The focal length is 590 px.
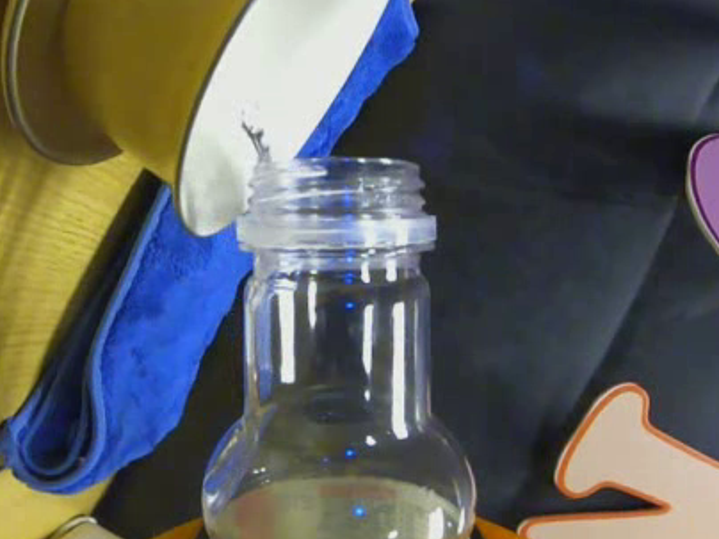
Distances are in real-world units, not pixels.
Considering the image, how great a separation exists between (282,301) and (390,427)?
0.033m

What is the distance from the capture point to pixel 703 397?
46.9 centimetres

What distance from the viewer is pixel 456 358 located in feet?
1.691

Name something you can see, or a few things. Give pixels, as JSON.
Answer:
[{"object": "teacup", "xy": [203, 41]}]

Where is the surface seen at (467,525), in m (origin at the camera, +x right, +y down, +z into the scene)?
(0.023, 0.061, 0.105)

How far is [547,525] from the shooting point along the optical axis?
1.491ft

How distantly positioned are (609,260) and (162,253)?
414 mm

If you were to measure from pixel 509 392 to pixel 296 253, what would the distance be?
1.494 feet

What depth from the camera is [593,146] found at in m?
0.482

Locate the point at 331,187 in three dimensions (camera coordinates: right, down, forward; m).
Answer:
(-0.005, -0.016, 0.095)

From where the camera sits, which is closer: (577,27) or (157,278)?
(157,278)

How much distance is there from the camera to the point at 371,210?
0.094 m

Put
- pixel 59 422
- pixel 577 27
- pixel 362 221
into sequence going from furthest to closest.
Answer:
pixel 577 27
pixel 59 422
pixel 362 221

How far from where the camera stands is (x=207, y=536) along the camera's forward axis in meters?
0.107

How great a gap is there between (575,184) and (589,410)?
237 millimetres

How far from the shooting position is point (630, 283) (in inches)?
19.32

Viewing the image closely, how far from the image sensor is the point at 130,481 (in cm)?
48.4

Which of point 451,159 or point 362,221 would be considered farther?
point 451,159
